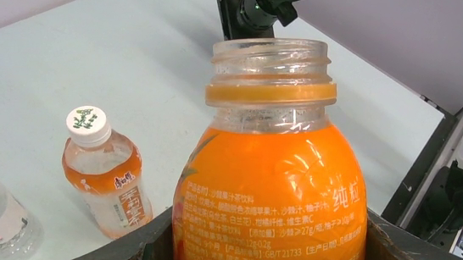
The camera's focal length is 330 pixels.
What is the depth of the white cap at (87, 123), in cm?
26.7
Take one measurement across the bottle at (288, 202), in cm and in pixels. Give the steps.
Actual span ≈ 5.9 cm
Endpoints: (174, 202), (365, 202)
Apparent span = 365 − 174 = 191 px
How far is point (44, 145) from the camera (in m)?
0.475
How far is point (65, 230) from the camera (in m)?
0.420
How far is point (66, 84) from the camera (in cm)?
53.7
